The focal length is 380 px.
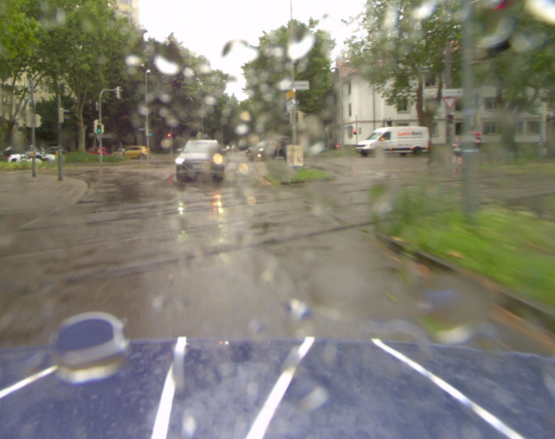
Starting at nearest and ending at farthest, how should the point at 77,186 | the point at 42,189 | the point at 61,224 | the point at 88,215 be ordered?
the point at 61,224 → the point at 88,215 → the point at 42,189 → the point at 77,186

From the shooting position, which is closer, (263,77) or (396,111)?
(396,111)

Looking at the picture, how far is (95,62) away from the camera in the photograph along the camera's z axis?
27619mm

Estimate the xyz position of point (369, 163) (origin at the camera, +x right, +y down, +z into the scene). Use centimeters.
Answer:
(460, -304, 2156)

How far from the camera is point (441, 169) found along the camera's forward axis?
246 inches

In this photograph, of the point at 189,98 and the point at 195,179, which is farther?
the point at 189,98

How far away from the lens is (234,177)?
15.9 metres

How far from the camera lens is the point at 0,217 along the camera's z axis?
7.75m

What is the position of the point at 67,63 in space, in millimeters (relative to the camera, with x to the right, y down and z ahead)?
(-19447, -14299, 30281)

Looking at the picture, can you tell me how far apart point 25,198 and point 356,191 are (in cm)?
1000

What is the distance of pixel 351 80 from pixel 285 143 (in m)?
38.6

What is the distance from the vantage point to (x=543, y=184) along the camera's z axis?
13.7 meters

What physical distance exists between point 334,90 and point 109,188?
5924cm

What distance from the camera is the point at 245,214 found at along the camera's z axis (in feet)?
27.1

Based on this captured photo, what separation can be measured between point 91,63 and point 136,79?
9038 mm

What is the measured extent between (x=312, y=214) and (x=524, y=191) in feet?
23.6

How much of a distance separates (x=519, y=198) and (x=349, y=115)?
152 feet

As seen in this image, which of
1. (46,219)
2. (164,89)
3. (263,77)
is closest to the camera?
(46,219)

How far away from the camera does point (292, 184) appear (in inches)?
547

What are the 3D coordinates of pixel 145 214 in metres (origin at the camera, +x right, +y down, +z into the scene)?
(-3.12, -0.05, 8.58)

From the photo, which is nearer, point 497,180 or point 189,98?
point 497,180

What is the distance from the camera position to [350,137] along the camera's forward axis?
182 feet

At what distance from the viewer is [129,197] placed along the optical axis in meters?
10.9
